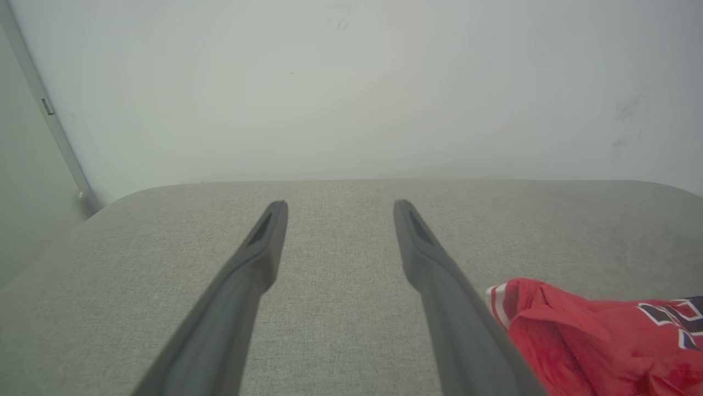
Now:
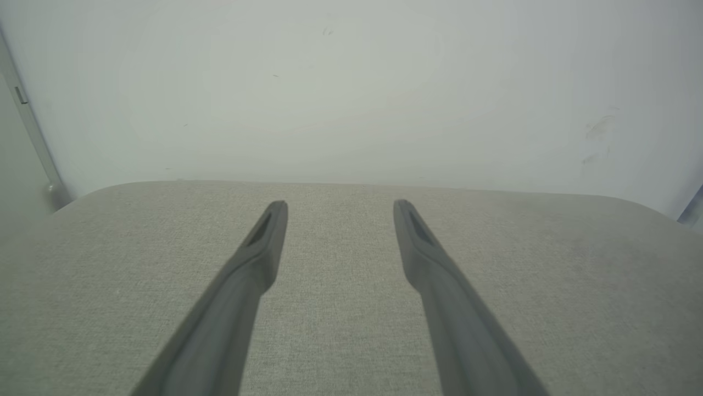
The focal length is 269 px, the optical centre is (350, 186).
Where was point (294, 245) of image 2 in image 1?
[324, 244]
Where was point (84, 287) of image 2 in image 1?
[124, 293]
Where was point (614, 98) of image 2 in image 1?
[645, 77]
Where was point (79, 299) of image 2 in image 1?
[120, 305]
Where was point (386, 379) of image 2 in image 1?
[430, 379]
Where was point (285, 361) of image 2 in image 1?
[327, 362]
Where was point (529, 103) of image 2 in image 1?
[554, 86]
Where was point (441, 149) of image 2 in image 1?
[463, 139]
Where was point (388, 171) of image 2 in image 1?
[409, 164]
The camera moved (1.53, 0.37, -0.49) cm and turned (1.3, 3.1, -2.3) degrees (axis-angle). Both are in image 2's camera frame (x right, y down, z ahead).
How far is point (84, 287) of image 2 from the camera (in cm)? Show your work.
In image 1: (124, 293)
Lens distortion: too large to triangulate
Estimated depth ≈ 24.0 cm
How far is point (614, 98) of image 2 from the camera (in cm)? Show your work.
In image 1: (645, 77)
Lens distortion: too large to triangulate
Estimated depth ≈ 65.3 cm
